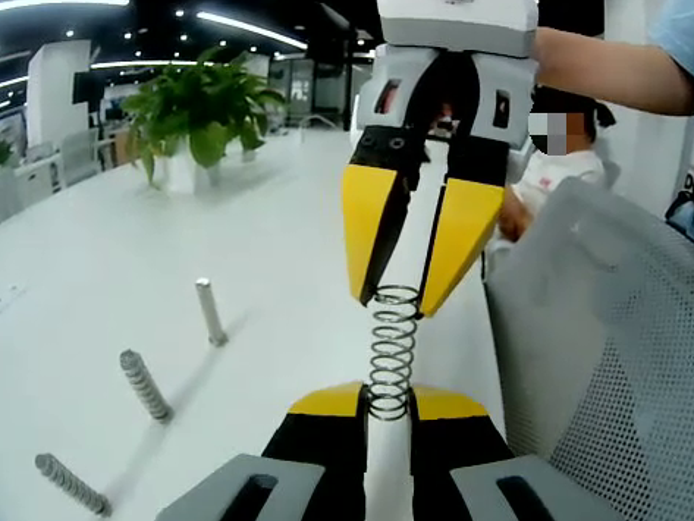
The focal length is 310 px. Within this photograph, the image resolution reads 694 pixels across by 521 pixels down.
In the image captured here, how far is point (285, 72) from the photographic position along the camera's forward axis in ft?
16.632

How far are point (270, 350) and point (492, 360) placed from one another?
0.600 feet

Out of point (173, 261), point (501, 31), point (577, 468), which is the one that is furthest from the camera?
point (173, 261)

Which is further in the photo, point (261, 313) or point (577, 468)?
point (261, 313)

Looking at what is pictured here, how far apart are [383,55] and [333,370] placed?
0.212 meters

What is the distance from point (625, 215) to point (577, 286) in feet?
0.253

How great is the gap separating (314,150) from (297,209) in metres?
0.621

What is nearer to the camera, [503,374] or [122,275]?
[503,374]

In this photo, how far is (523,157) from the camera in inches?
4.10

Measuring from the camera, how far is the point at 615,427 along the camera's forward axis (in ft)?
0.388

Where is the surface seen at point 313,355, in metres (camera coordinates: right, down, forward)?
(-0.028, 0.075, 0.238)

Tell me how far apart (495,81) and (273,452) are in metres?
0.164

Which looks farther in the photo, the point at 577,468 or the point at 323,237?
the point at 323,237

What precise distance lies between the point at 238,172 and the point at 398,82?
0.708m

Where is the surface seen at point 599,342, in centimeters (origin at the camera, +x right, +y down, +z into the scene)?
(18.6, 6.4, 17.0)

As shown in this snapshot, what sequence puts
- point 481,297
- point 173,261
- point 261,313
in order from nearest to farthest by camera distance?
point 261,313
point 481,297
point 173,261

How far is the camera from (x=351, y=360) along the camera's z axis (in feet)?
0.769

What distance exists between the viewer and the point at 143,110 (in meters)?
0.509

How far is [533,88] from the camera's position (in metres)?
0.108

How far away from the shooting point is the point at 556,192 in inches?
10.38

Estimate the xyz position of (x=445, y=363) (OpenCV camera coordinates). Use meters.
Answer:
(0.078, 0.083, 0.231)

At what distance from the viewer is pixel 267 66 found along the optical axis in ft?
16.312

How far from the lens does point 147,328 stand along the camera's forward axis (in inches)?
9.70
